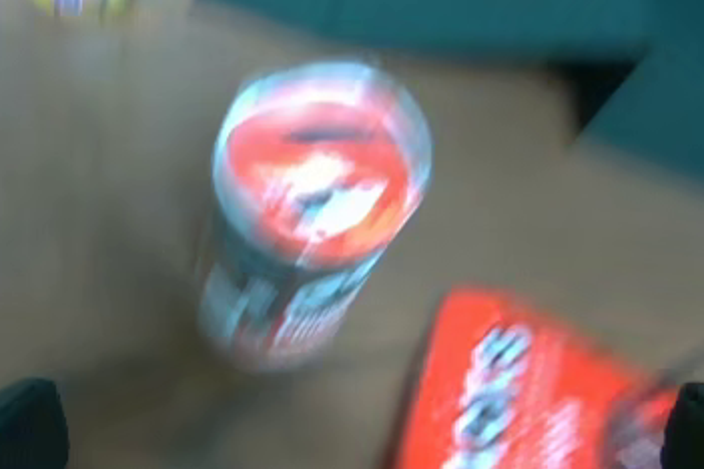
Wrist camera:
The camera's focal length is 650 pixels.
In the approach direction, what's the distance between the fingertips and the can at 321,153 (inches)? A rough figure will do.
The can at 321,153 is 5 inches ahead.
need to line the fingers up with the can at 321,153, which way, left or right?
Pretty sure it's left.
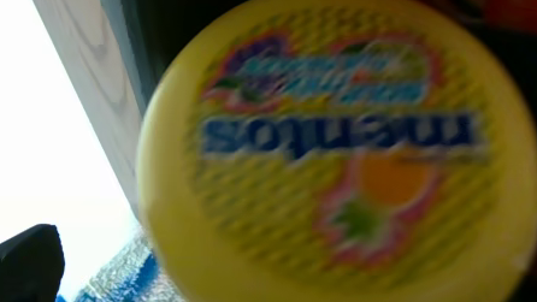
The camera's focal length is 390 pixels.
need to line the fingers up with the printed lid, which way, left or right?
Pretty sure it's right.
